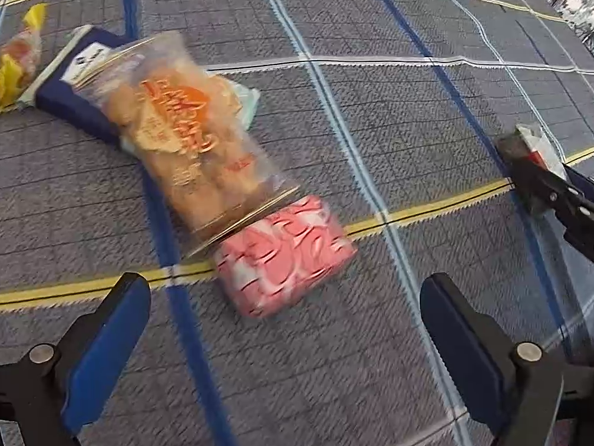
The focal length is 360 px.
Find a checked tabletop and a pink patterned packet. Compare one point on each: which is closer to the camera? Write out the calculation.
Checked tabletop: pixel (348, 42), depth: about 23.7 cm
Pink patterned packet: pixel (283, 263), depth: about 12.9 cm
Comparison: 12.9 < 23.7
Closer to the camera: pink patterned packet
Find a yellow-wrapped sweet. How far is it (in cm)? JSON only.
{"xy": [21, 59], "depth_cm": 14.1}
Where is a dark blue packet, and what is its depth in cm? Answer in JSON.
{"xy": [77, 89], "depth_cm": 15.2}
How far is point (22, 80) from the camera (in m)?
0.145
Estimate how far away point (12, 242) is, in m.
0.127
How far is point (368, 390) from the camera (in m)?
0.136
